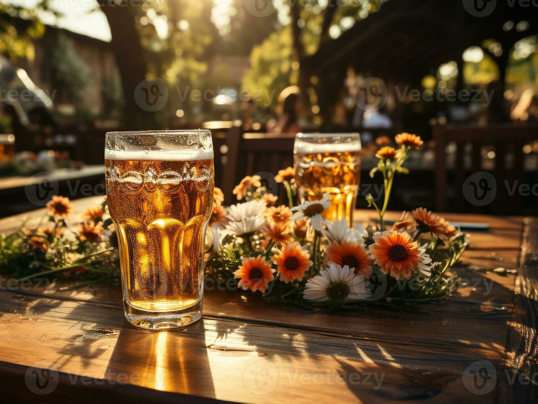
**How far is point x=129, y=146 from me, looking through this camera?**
about 0.467 m

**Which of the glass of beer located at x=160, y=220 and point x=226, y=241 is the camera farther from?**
point x=226, y=241

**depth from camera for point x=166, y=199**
about 0.480 m

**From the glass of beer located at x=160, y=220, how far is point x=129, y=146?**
about 0.061 m

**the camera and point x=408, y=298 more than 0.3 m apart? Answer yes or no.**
yes

